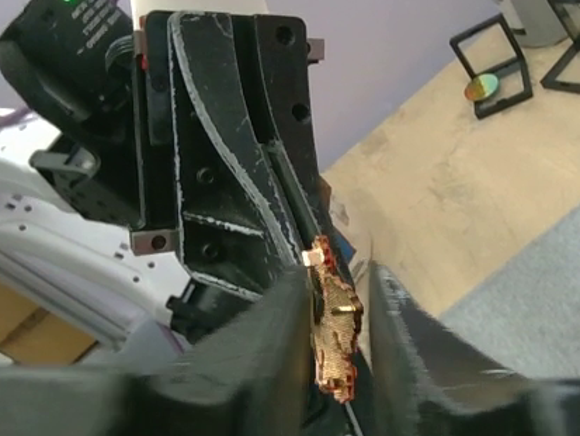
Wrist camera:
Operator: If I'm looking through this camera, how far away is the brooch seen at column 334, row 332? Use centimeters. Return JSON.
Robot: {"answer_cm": 14.9}
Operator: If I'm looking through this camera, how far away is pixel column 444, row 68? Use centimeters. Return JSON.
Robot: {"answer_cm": 77.1}
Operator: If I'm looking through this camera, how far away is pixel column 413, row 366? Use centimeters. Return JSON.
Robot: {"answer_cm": 7.8}
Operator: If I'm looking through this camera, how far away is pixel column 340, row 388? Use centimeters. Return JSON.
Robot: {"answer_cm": 15.0}
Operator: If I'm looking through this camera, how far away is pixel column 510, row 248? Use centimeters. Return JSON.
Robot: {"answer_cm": 49.9}
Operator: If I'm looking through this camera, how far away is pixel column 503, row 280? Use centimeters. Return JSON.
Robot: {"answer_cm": 48.0}
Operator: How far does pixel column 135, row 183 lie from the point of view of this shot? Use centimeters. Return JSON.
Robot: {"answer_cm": 32.6}
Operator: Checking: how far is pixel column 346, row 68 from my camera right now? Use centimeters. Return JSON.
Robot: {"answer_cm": 76.3}
